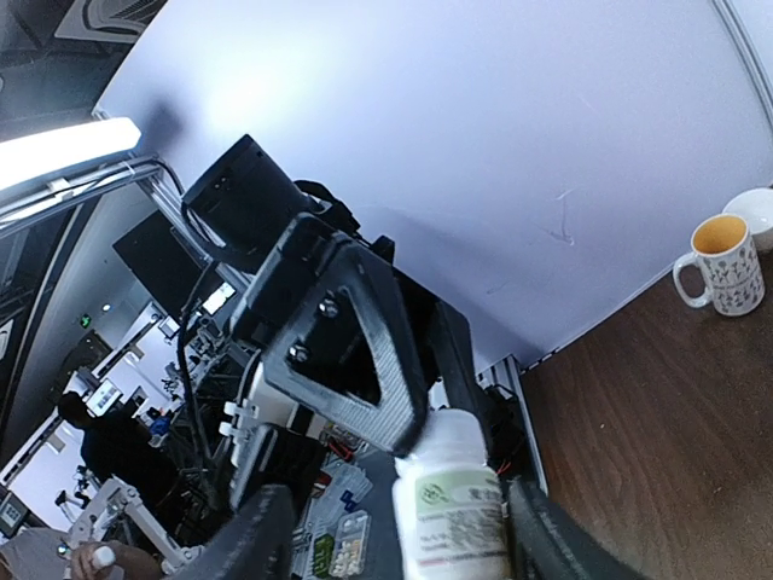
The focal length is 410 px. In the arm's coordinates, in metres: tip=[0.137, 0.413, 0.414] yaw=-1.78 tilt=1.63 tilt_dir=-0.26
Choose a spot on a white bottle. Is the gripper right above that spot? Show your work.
White bottle: at (447, 494)
Where the gripper would land: (399, 507)
Error right in the image ≈ 0.013 m
Error up in the image ≈ -0.002 m
Image right, in the arm's axes = (cos(yaw), sin(yaw)) = (cos(-1.78), sin(-1.78)) = (-0.208, -0.978)
Image up, in the arm's axes = (-sin(yaw), cos(yaw)) = (0.978, -0.208)
Move = error right × image right + error up × image up = 0.013 × (-0.208, -0.978) + (-0.002) × (0.978, -0.208) = (-0.005, -0.012) m
New position = tip + move = (0.137, 0.413) + (-0.005, -0.012) = (0.132, 0.401) m
Length of the move = √((-0.005)² + (-0.012)²) = 0.013 m
Lined up (within 0.02 m)? 0.013 < 0.02, so yes
